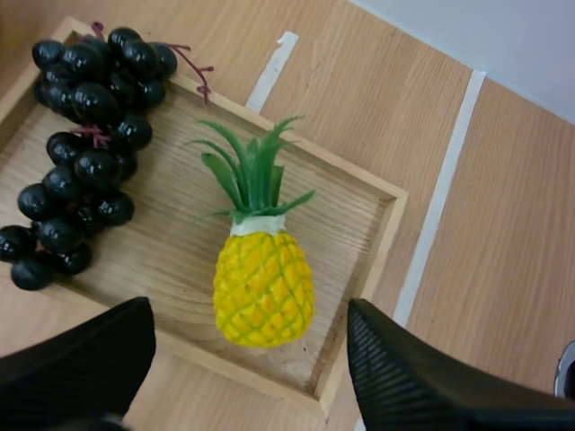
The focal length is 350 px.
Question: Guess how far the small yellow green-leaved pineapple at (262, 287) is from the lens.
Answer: 7.0 in.

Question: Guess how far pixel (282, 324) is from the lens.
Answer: 7.0 in.

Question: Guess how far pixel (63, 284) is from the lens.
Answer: 8.0 in.

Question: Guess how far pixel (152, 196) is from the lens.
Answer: 9.1 in.

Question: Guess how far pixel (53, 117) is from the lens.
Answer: 9.0 in.

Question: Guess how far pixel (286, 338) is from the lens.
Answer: 7.1 in.

